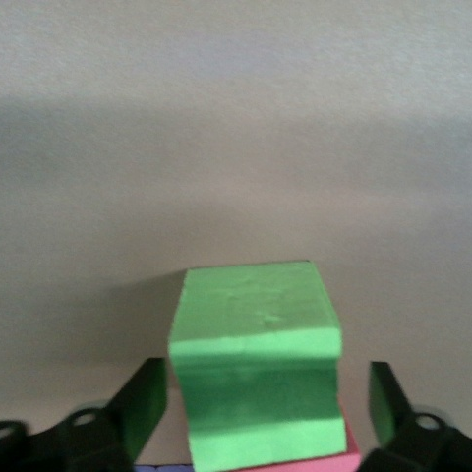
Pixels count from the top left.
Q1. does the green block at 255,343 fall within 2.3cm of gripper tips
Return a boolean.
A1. false

